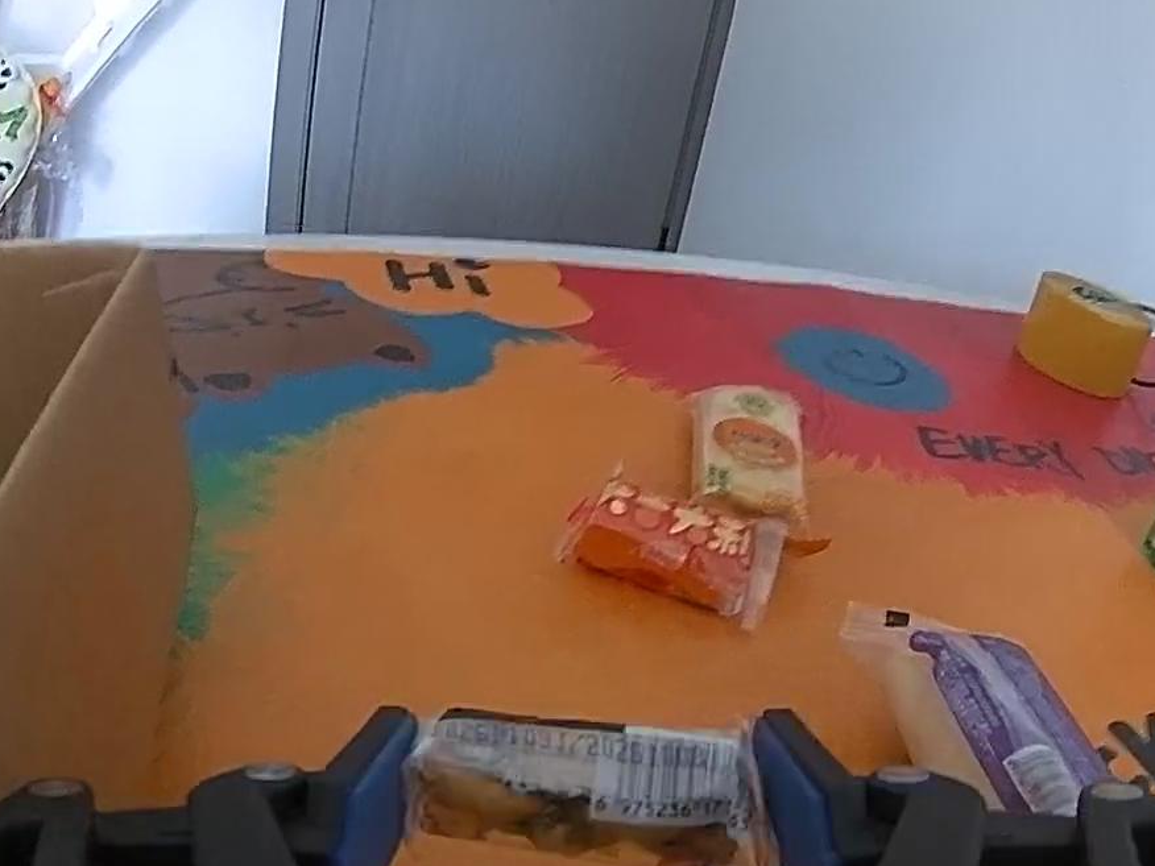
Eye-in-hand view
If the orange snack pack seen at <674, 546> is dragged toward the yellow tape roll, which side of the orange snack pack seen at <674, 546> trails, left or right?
Left
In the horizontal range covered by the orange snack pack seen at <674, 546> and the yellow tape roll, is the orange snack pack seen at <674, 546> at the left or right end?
Left
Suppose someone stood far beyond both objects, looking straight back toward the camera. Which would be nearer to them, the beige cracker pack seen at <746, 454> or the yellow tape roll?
The yellow tape roll
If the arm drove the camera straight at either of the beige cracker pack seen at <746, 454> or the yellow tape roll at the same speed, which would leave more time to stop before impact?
The yellow tape roll
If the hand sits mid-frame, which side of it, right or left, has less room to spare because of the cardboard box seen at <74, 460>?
Left
